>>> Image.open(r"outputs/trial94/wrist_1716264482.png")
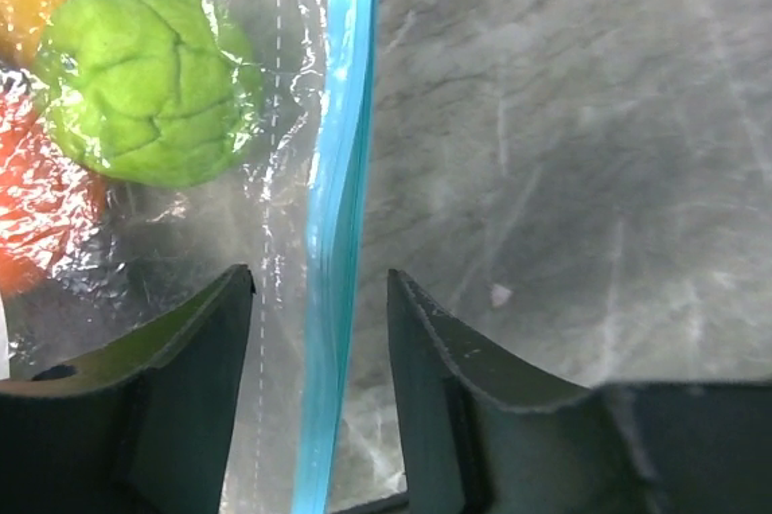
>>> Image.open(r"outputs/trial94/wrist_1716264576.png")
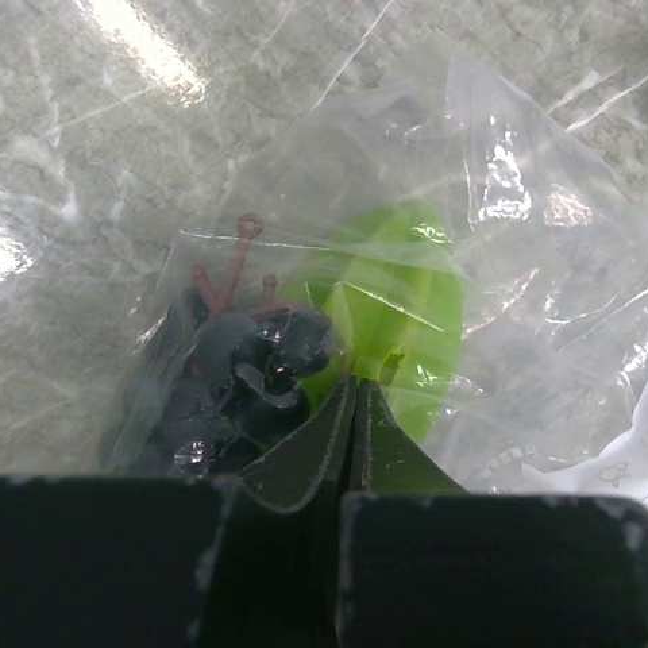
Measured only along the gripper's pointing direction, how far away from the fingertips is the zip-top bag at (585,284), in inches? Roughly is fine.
4 in
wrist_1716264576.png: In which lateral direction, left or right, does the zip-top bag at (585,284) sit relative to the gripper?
right
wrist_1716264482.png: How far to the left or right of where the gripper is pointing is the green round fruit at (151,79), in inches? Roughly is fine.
left: 2 in
